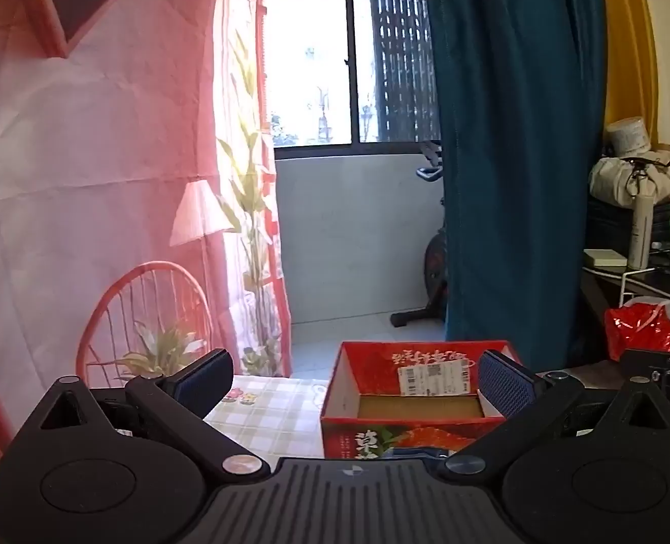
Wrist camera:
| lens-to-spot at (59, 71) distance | 0.35 m. |
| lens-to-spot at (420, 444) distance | 0.45 m. |
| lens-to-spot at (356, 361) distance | 0.68 m. |
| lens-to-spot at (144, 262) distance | 0.59 m. |
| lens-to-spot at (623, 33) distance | 0.68 m. |
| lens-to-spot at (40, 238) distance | 0.37 m. |
